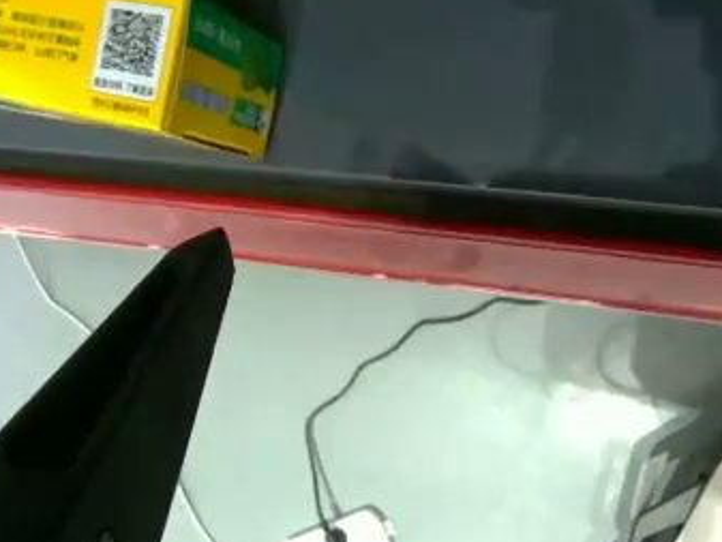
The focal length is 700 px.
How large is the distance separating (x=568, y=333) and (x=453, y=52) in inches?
33.68

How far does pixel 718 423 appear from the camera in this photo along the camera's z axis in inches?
35.67

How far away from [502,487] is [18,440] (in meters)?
1.021

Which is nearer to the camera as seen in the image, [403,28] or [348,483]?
[403,28]

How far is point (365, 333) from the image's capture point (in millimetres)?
1045

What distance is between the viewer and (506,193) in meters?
0.185

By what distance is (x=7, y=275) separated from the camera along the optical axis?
1233mm

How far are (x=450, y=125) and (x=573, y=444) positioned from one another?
886 mm

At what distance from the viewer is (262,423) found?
1.143m

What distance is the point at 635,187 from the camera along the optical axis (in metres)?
0.173

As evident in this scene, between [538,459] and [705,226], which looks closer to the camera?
[705,226]

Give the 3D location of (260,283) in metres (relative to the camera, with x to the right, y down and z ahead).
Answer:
(-0.146, 0.020, 1.095)

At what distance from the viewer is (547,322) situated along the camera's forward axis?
3.257 feet

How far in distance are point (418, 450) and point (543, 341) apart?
0.838 feet

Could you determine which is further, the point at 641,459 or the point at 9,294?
the point at 9,294

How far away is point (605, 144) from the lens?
17.5 cm

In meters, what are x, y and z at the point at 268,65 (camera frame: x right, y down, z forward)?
(-0.025, -0.058, 0.204)
